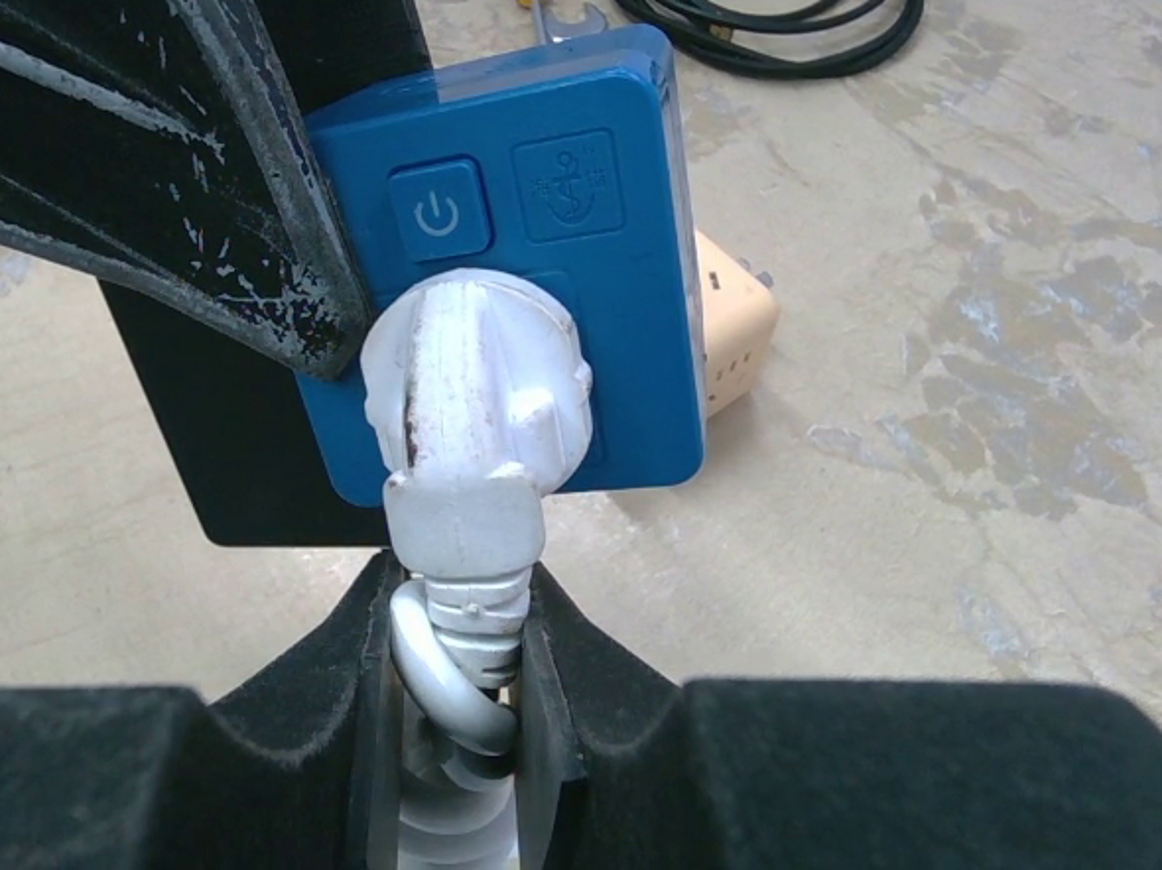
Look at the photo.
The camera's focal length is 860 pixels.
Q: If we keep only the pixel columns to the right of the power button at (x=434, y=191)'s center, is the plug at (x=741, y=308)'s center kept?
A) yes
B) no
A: A)
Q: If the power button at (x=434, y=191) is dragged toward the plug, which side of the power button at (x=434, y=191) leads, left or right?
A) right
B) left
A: A)
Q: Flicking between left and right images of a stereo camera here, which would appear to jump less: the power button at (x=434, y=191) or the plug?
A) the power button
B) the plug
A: B)
